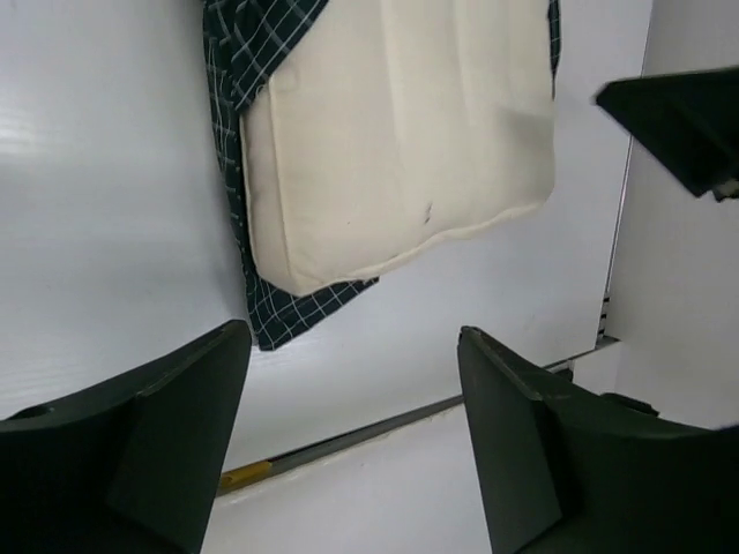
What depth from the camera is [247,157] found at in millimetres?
250

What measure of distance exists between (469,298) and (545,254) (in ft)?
0.528

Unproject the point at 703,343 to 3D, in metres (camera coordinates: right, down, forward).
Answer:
(0.538, 0.105, 0.727)

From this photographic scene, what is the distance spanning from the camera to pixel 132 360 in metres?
0.276

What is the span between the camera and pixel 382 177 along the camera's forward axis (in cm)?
26.9

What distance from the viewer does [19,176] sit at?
22.4 centimetres

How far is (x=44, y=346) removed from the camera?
24.4 cm

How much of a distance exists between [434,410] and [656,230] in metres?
0.546

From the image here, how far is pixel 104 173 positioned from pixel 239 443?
208 millimetres

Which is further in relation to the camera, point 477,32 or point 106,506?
point 477,32

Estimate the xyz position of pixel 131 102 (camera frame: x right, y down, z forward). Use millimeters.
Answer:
(-132, -98, 249)

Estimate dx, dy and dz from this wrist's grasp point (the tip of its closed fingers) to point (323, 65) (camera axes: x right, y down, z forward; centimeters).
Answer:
(-1.8, -12.8, 8.6)

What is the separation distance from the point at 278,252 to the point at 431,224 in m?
0.104

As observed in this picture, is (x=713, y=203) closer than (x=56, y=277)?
No

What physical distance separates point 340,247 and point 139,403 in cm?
18.6

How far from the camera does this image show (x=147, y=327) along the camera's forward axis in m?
0.278

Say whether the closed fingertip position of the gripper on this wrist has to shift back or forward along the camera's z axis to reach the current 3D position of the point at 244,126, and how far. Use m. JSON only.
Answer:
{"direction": "forward", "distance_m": 0.094}

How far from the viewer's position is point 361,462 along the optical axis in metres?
0.421

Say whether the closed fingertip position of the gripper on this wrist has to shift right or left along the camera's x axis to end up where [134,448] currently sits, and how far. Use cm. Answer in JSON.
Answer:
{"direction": "left", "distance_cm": 3.6}

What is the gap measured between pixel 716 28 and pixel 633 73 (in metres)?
0.169

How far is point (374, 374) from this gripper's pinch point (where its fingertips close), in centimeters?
27.9

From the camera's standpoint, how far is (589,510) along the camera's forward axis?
6.3 centimetres

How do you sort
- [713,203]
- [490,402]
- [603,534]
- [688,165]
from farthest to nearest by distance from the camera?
[713,203] → [688,165] → [490,402] → [603,534]

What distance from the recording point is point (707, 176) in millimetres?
237

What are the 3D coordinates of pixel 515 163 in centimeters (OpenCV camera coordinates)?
(11.1, -8.9, 34.8)

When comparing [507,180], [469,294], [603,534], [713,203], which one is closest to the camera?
[603,534]

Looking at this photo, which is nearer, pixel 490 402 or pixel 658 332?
pixel 490 402
